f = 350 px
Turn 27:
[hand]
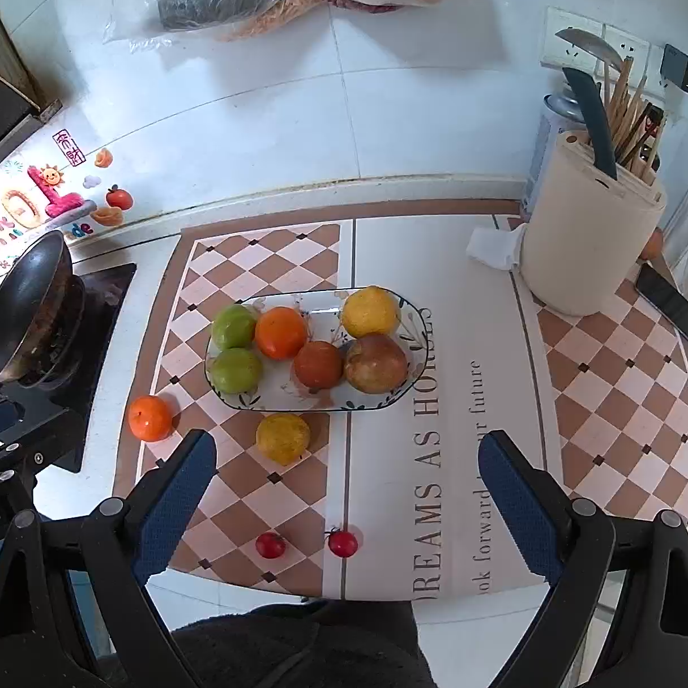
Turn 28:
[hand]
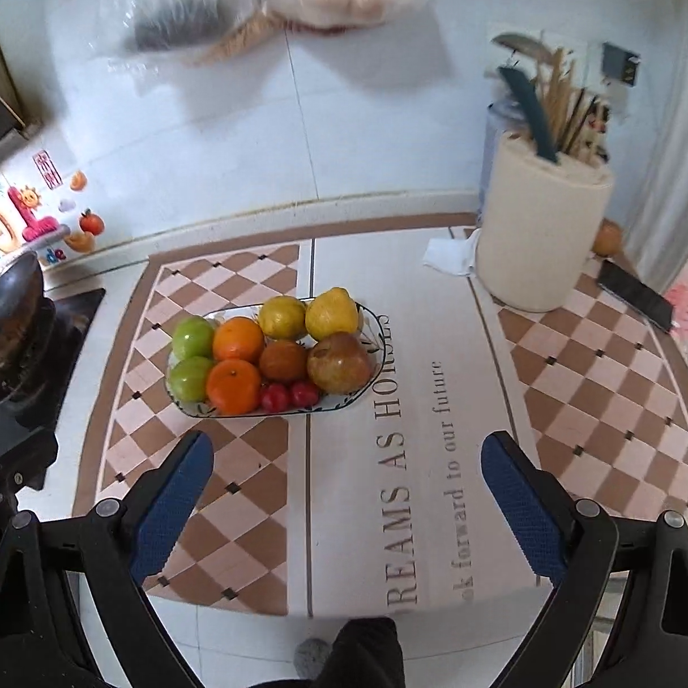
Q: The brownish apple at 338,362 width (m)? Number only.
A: 0.062
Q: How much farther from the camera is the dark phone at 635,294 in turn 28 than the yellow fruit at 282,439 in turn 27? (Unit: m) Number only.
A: 0.074
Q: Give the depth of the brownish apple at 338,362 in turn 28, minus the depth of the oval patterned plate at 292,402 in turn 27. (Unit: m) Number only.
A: -0.054
